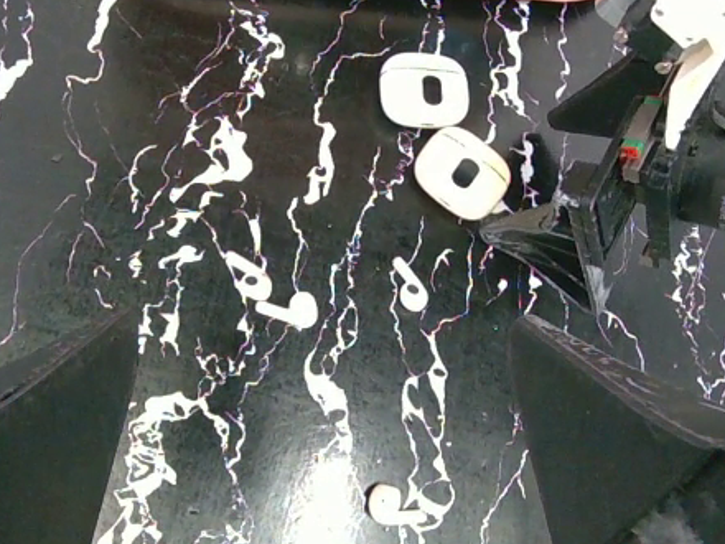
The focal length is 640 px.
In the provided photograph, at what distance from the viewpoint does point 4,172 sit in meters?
0.320

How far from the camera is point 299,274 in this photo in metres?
0.349

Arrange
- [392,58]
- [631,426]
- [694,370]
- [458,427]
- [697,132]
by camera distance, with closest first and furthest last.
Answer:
[631,426] < [697,132] < [458,427] < [392,58] < [694,370]

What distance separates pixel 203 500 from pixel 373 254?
15.5 cm

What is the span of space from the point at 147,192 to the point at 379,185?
131mm

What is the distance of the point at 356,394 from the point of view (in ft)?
1.123

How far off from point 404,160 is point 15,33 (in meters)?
0.231

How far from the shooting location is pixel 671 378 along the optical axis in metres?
0.395

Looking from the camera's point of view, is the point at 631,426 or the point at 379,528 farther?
the point at 379,528

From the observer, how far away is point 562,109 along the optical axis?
0.384 meters

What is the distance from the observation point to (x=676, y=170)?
10.62 inches

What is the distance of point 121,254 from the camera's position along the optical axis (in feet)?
1.071

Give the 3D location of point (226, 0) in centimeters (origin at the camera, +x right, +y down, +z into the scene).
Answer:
(-8.2, -16.4, 37.7)

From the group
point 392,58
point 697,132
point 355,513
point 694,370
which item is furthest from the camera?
point 694,370

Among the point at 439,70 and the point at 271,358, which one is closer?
the point at 271,358

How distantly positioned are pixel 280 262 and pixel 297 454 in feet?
0.327

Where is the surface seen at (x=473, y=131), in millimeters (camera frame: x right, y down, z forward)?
(69, -88, 401)

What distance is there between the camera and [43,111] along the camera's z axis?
33.3cm

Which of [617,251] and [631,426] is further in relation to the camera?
[617,251]

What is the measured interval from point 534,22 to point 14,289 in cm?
36.3

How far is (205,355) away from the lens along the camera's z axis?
32.6 centimetres

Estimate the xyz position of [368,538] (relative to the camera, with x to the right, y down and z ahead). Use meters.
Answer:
(0.002, 0.133, 0.327)

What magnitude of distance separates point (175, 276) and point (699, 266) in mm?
326
